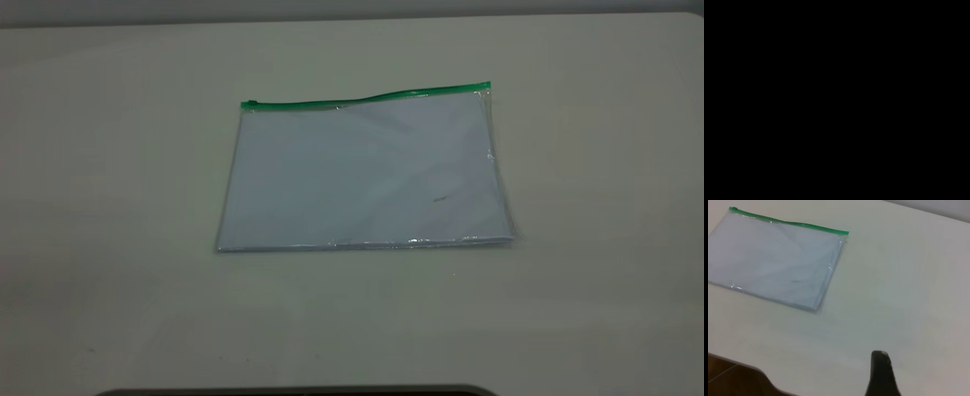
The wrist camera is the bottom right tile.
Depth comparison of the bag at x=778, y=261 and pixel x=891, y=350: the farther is the bag at x=778, y=261.
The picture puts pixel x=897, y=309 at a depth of fifty-three centimetres.
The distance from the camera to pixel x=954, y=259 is sixty-one centimetres.
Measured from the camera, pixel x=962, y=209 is sixty-nine centimetres away.
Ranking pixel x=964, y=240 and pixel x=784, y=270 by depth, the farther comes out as pixel x=964, y=240.
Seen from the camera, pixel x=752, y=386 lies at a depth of one hundred seventeen centimetres.
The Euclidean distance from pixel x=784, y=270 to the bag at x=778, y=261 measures three centimetres.
